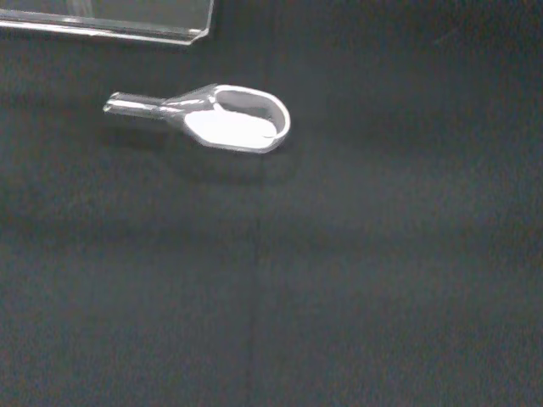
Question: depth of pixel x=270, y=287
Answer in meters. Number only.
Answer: 0.266

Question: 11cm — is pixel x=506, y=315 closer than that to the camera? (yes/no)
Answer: No

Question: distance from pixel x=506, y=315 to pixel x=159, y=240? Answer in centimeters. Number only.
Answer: 18.4

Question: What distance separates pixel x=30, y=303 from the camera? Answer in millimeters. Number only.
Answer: 250

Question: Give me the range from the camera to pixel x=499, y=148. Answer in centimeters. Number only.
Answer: 32.6

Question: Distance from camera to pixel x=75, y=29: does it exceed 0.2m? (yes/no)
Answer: Yes

